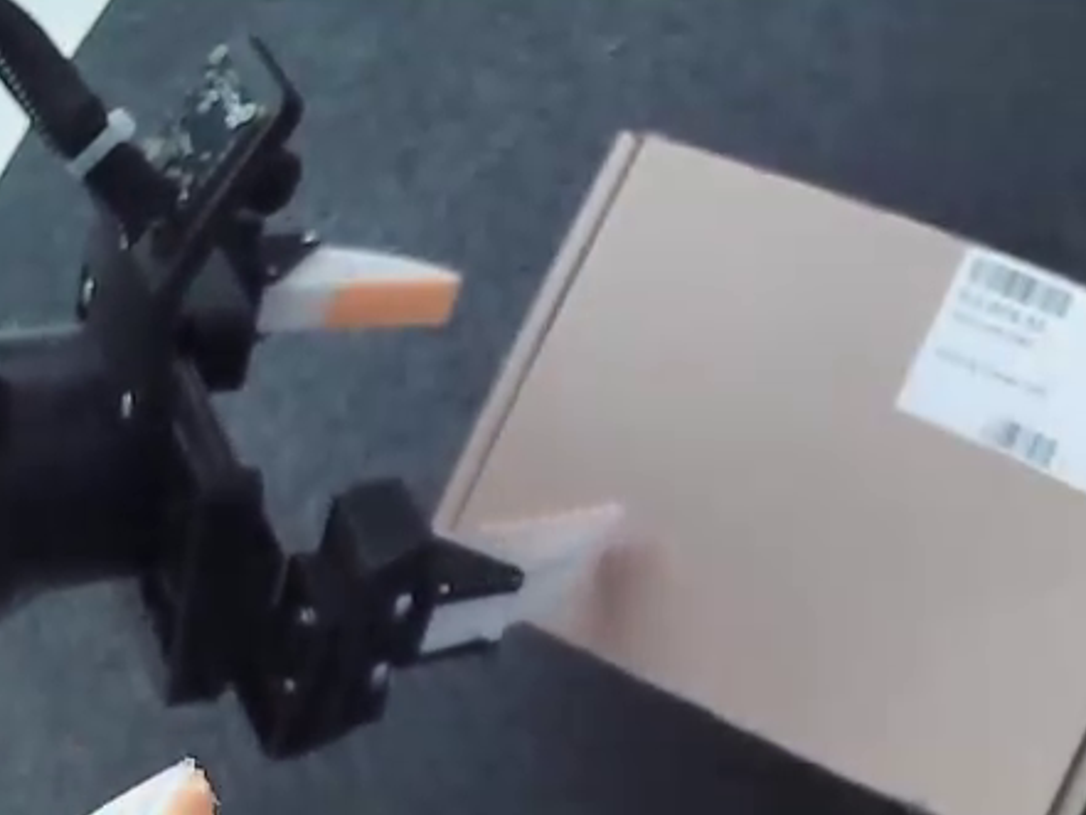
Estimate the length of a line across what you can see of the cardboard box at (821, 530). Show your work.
True size ≈ 12.6 cm
Opposite edges: (732, 721), (957, 239)
Apparent size = √((957 − 732)² + (721 − 239)²) = 532 px
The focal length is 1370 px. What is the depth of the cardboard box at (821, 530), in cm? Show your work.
Distance from the camera = focal length × true size / apparent size = 1370 × 12.6 / 532 = 32.4 cm
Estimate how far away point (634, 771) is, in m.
0.409
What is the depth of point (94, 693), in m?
0.477
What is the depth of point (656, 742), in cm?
40.8
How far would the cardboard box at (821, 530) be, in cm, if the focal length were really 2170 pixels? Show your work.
Distance from the camera = focal length × true size / apparent size = 2170 × 12.6 / 532 = 51.4 cm
